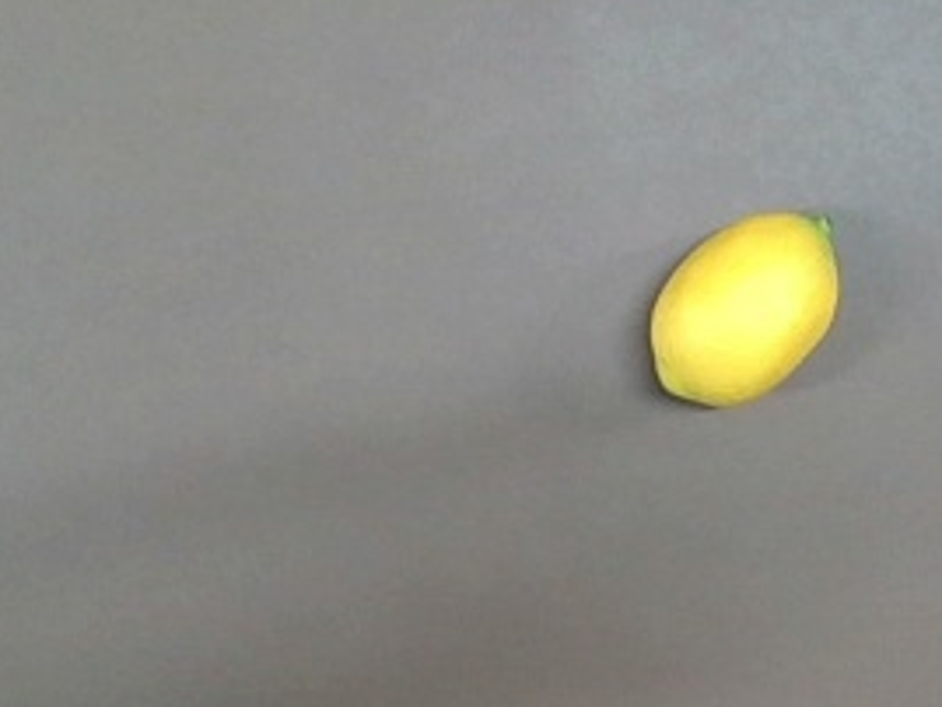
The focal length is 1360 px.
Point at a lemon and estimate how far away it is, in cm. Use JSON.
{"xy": [744, 309], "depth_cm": 52.4}
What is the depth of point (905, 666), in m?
0.611
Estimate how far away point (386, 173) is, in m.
0.566
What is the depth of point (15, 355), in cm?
58.0
